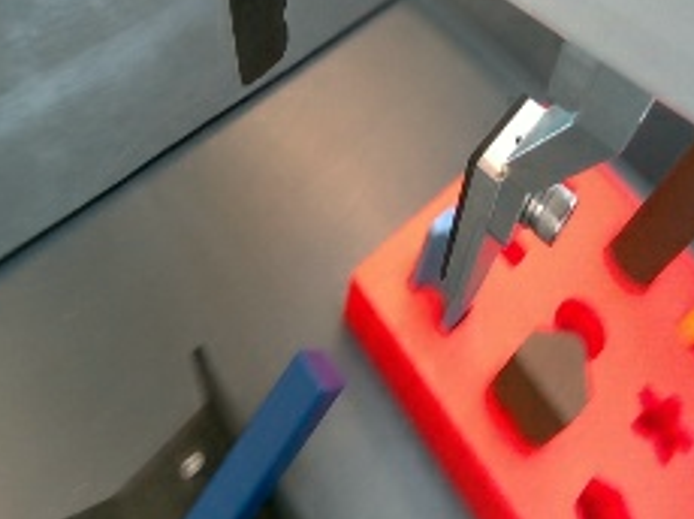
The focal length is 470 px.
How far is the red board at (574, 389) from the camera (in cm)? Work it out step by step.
Real size: about 19.5 cm
Edge pixels: (450, 473), (680, 318)
Size in pixels = sqrt((680 - 450)^2 + (473 - 318)^2) = 277 px
Distance from the camera = focal length * real size / size in pixels = 470 * 19.5 / 277 = 33.1 cm
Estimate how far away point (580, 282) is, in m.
0.352
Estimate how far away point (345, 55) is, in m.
0.503
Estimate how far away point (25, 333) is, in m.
0.343
